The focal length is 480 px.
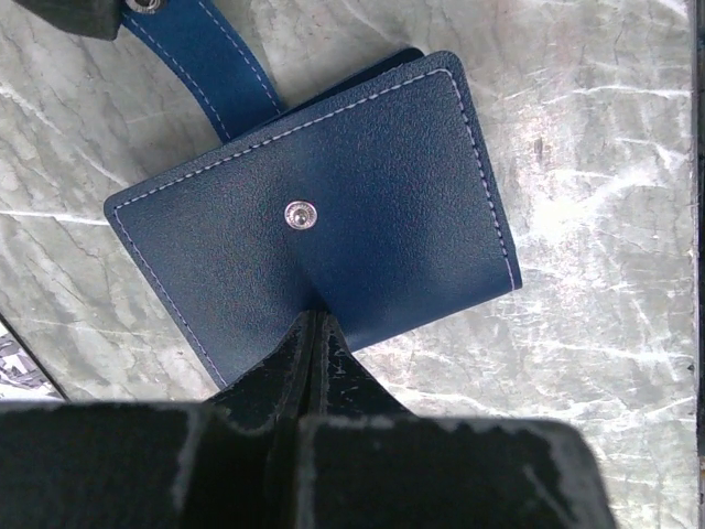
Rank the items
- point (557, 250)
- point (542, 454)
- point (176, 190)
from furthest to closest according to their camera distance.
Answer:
point (557, 250)
point (176, 190)
point (542, 454)

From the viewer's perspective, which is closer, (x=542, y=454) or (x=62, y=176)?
(x=542, y=454)

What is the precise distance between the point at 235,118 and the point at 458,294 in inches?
3.28

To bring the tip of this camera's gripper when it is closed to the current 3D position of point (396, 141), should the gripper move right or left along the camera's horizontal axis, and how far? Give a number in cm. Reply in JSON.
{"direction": "right", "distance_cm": 2.2}

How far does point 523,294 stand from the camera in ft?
0.53

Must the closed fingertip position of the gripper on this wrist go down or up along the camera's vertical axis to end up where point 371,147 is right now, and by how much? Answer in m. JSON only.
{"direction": "up", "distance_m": 0.049}

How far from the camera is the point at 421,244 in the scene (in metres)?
0.14

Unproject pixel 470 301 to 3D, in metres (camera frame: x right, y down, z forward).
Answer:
(0.035, 0.011, 0.144)

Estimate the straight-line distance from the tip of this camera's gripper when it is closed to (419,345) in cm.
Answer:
4.0

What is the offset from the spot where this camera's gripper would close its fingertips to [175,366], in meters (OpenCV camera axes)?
(-0.055, 0.019, 0.023)

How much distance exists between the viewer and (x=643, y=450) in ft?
0.61

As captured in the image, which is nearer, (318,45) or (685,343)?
(318,45)

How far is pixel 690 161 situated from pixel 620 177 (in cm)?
2.0

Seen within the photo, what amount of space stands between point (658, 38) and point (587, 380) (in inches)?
4.42

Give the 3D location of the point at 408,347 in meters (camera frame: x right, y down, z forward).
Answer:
(0.020, 0.029, 0.169)

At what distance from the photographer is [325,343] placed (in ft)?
0.37

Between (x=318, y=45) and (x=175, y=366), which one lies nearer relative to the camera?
(x=318, y=45)

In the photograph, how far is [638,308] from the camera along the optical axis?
0.16 metres

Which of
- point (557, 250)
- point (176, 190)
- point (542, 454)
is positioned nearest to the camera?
point (542, 454)

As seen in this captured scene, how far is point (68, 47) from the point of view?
5.22 inches

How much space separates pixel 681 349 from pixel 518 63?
0.12 metres

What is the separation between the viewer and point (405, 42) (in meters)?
0.13

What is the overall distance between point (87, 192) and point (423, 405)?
13.7 centimetres

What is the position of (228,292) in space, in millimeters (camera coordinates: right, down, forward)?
(-38, 9, 145)

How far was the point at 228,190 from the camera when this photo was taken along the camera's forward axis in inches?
5.11

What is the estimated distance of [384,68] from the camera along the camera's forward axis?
0.13m
